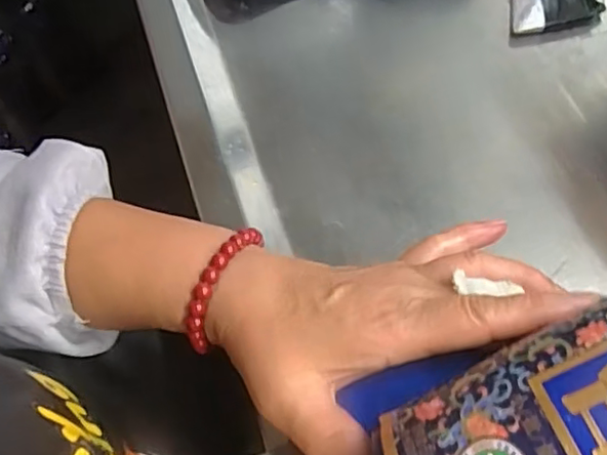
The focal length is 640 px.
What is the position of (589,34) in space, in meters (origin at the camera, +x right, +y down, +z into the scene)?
(0.190, -0.127, 0.419)

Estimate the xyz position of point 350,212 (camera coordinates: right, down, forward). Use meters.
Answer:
(0.028, -0.008, 0.375)

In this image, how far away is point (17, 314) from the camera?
0.298 m

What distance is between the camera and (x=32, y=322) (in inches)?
11.89

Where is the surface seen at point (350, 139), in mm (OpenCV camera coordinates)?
(30, -54, 404)

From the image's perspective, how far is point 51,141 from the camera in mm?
317

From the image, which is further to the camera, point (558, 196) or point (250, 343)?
point (558, 196)

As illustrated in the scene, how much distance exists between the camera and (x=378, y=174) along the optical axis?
0.389 metres

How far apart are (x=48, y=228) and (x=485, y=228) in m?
0.206

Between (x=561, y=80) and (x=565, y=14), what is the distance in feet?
0.169

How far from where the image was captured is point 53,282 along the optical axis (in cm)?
30.3

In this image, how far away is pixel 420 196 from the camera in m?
0.379

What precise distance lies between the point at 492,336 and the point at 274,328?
3.45 inches

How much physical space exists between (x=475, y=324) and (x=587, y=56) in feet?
0.841

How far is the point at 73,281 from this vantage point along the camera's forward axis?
0.304m

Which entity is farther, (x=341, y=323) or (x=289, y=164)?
(x=289, y=164)

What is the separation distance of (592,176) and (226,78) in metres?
0.245

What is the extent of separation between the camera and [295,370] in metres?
0.251

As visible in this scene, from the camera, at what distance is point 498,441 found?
0.619 ft
